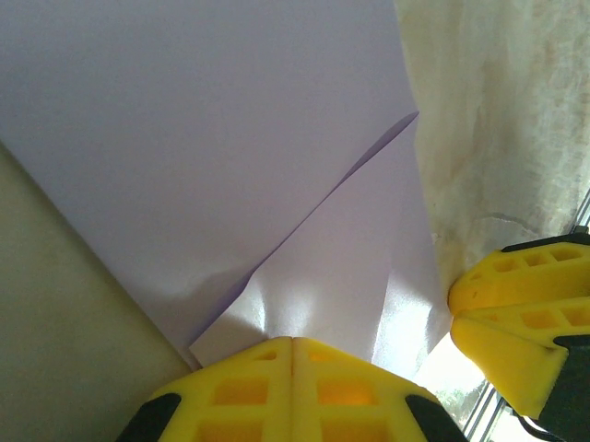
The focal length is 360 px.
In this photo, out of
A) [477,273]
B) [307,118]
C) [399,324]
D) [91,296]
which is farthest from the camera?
[477,273]

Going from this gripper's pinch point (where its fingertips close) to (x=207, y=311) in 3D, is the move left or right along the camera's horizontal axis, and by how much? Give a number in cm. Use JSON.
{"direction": "left", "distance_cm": 1.8}

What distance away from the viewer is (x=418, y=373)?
6.14 inches

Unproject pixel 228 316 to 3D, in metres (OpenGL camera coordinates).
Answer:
(-0.013, -0.020, -0.080)

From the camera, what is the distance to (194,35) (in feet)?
0.209

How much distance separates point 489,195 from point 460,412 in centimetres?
12.6

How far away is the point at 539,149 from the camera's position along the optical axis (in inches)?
8.89

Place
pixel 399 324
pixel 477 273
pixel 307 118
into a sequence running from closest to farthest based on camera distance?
pixel 307 118 → pixel 399 324 → pixel 477 273

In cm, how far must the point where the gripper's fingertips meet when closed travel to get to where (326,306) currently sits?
1.8

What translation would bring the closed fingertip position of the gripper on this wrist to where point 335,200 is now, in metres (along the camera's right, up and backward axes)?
(0.012, 0.041, -0.004)

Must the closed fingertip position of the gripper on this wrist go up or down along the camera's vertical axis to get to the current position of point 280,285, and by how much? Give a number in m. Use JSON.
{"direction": "up", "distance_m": 0.019}

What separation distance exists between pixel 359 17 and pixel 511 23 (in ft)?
0.371

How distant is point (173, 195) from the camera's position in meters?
0.066

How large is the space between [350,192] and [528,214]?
0.190 metres

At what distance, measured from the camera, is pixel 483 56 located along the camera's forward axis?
5.79 inches

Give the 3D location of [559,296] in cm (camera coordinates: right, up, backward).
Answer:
(11.5, -3.1, -15.2)

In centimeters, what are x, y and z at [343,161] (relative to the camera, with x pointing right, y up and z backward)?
(1.5, 1.7, -9.8)

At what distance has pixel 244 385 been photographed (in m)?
0.072

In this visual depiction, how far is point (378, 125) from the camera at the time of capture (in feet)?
0.346

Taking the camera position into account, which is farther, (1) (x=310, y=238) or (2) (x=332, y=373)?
(1) (x=310, y=238)

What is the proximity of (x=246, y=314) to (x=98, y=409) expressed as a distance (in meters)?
0.033

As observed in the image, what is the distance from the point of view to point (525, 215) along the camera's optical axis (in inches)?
9.05

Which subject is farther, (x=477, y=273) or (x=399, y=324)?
(x=477, y=273)

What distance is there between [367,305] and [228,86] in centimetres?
8.1

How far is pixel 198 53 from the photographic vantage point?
2.56 inches

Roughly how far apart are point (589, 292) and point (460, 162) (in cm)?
7.6

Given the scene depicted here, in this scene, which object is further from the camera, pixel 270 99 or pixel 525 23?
pixel 525 23
